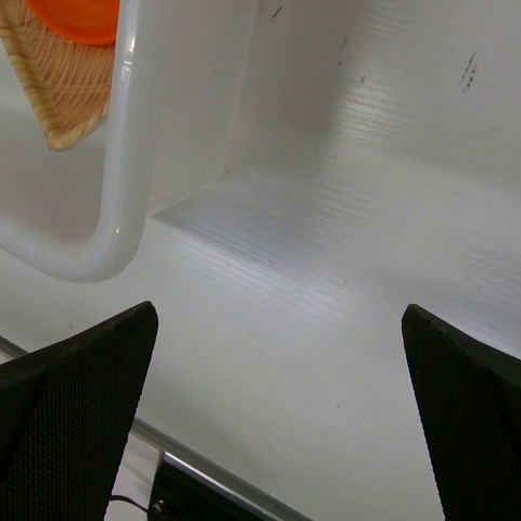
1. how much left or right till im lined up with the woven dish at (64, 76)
Left by 15.0 centimetres
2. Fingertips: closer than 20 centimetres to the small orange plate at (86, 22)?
Nope
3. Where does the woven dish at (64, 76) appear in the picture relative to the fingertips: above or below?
Above
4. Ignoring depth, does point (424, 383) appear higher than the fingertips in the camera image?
Nope
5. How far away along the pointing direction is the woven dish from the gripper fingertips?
19.2 centimetres
